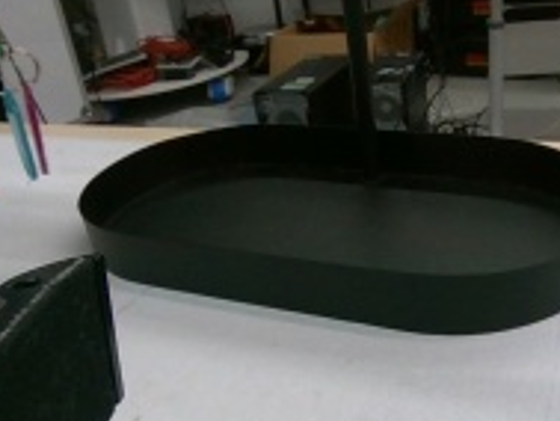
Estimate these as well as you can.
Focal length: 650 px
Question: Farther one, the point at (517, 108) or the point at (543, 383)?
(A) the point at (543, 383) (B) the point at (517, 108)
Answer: (B) the point at (517, 108)

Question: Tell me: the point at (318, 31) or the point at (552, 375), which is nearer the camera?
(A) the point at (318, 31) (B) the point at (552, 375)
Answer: (B) the point at (552, 375)

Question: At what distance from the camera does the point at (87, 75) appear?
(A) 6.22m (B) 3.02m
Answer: (B) 3.02m

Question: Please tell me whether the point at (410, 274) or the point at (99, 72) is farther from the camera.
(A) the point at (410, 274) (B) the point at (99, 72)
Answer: (B) the point at (99, 72)

